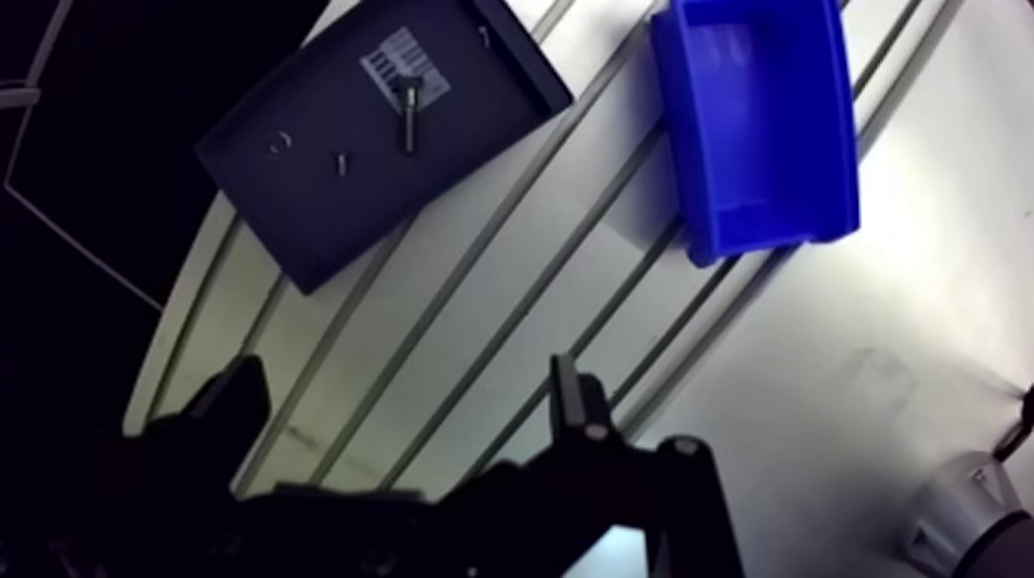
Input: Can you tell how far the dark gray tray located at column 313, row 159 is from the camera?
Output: About 36.0 centimetres.
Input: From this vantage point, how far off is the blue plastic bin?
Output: It's roughly 35.7 centimetres from the lens.
